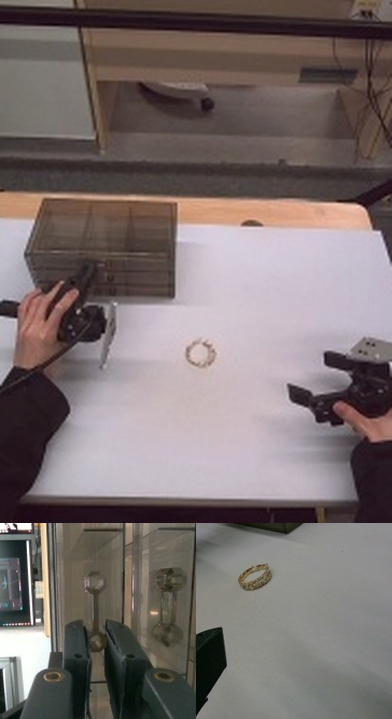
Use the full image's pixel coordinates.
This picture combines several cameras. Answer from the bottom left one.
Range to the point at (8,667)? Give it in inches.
The point at (8,667) has a depth from the camera of 49.6 in.

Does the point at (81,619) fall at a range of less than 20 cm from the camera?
Yep

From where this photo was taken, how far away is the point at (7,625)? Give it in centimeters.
From the lens, the point at (7,625) is about 163.4 cm away.

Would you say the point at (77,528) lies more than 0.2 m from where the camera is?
Nope

